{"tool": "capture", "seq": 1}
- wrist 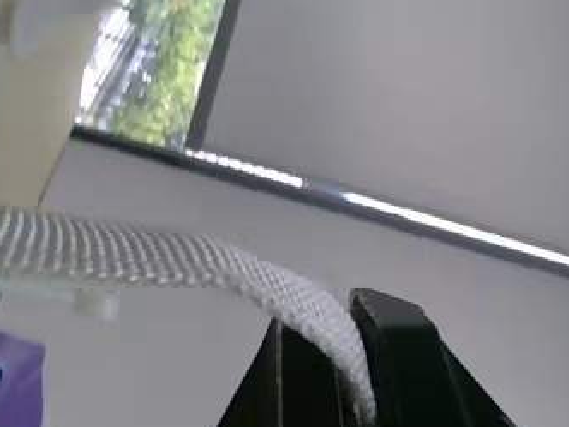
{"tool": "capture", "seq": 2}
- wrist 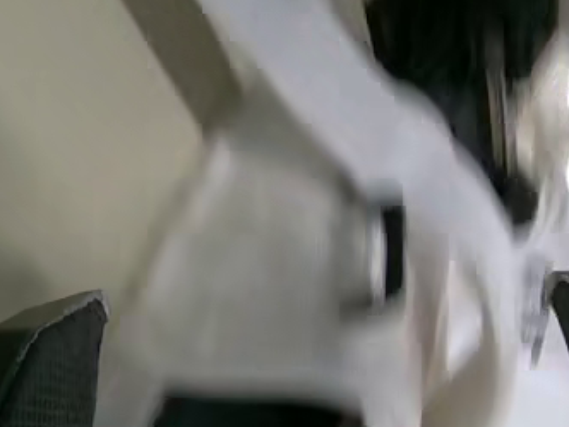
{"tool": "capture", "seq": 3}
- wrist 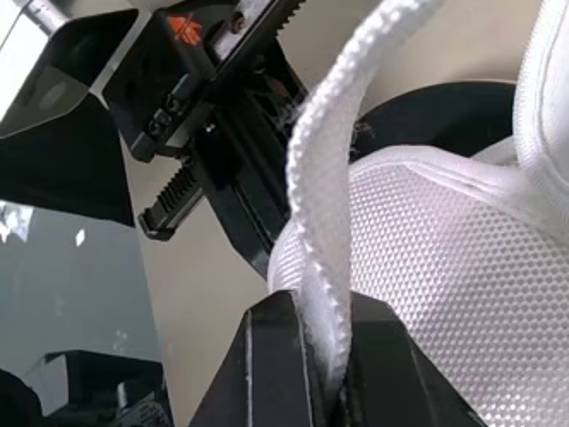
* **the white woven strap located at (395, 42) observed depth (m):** 0.07
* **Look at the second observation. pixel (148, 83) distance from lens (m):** 0.17
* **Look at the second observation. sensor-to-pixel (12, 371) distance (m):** 0.07
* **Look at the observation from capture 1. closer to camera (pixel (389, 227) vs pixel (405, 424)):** pixel (405, 424)
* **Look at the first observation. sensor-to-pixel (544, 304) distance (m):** 1.07
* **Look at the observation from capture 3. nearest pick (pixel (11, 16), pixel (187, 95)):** pixel (11, 16)
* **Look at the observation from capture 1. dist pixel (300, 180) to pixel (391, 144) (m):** 0.18
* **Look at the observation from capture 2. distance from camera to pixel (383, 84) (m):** 0.15
